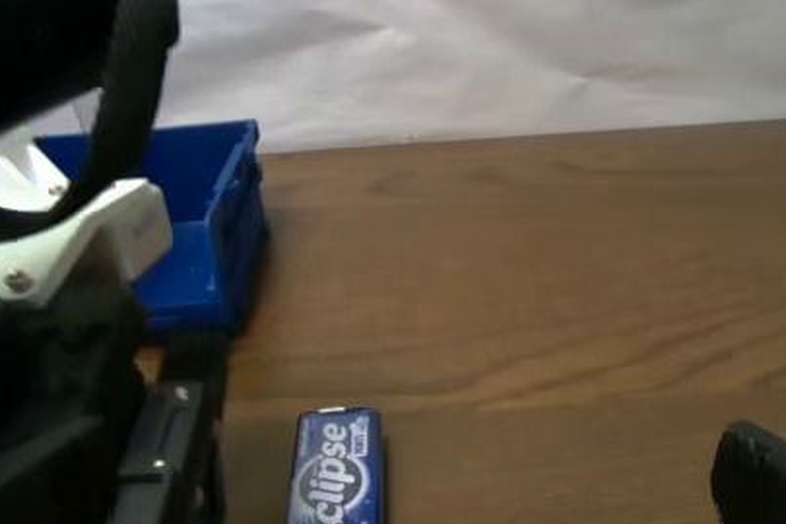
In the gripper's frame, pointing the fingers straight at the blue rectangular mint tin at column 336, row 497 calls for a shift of 3.5 cm left and 14.6 cm down.
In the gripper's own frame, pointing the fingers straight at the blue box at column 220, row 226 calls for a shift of 11.8 cm left and 9.9 cm down.
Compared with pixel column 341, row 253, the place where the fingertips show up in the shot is lower.
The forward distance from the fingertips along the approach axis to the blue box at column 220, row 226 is 24.5 cm.
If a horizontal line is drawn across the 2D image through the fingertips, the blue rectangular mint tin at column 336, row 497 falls below it.
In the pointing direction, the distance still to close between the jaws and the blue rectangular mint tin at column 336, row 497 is 10.1 cm.
